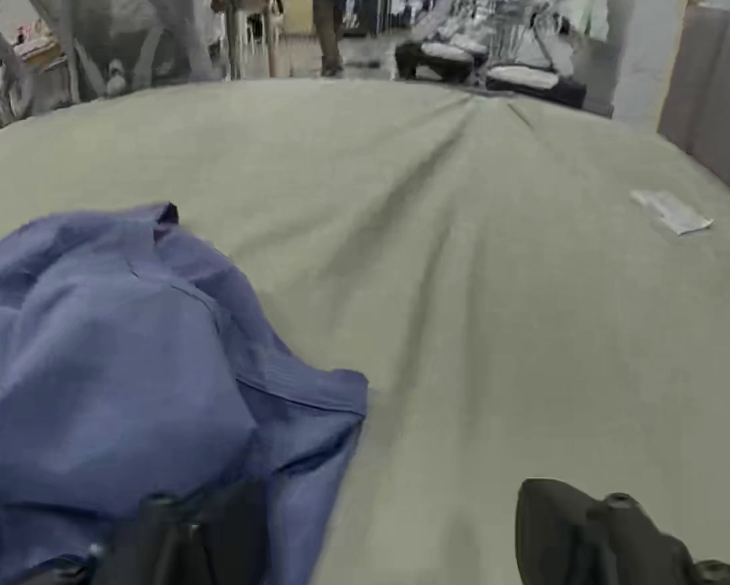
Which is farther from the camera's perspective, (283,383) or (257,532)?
(283,383)

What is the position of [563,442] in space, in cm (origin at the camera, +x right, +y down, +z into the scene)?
(8.8, 6.6, 14.4)

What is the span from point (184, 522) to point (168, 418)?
0.04m

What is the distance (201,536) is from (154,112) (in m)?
0.73

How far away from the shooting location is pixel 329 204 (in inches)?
11.57

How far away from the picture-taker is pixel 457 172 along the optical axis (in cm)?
35.0

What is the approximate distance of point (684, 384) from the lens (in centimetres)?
16.2

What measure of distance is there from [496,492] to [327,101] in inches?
23.32

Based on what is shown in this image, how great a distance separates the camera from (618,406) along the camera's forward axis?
0.512ft

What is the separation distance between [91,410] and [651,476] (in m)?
0.23

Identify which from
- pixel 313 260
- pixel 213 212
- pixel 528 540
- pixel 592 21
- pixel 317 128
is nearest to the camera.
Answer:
pixel 528 540

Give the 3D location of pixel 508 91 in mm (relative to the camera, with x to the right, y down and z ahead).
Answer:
(949, -1382, 2231)

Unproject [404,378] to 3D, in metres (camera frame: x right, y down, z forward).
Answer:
(0.018, 0.040, 0.172)

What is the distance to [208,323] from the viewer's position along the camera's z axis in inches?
5.56

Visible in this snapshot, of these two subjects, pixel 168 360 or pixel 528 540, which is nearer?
pixel 528 540

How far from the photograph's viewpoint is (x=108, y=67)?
29.56 inches

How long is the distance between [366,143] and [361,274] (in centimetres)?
23.4

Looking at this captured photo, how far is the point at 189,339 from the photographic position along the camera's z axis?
13.1 cm

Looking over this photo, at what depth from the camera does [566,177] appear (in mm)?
364

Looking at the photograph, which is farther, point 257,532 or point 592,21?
point 592,21

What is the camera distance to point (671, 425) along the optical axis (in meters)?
0.14

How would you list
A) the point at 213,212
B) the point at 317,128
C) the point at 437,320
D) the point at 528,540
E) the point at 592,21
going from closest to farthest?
the point at 528,540 → the point at 437,320 → the point at 213,212 → the point at 317,128 → the point at 592,21

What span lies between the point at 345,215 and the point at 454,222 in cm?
8.2
